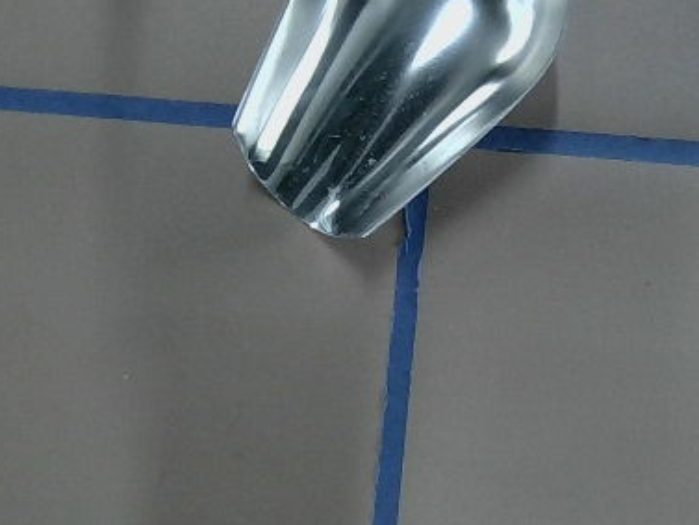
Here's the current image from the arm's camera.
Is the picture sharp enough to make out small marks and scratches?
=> Yes, it is fairly sharp, and small specks and marks can be seen.
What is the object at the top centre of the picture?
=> It is a shiny, curved metal piece that looks like a scoop.
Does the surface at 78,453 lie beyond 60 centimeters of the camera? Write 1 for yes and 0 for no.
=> 0
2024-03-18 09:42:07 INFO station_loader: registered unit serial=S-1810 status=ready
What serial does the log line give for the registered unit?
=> S-1810
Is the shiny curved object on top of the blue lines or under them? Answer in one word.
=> On
